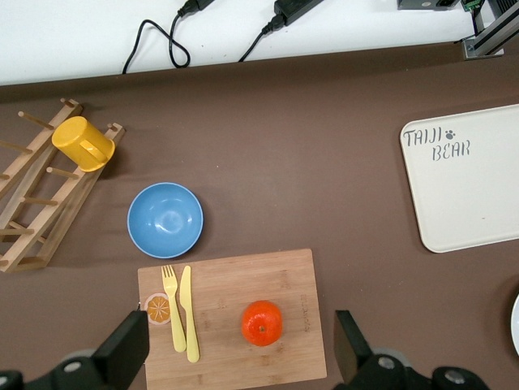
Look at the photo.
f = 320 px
In the tool frame, the up-or-down offset from the tool line to the orange seen at x=262, y=320 is 17 centimeters down.
Counting only the direction the gripper points, the orange seen at x=262, y=320 is ahead of the jaw tips by 35 centimeters.
The off-center distance of the orange seen at x=262, y=320 from the gripper centerline is 1 centimeter right.
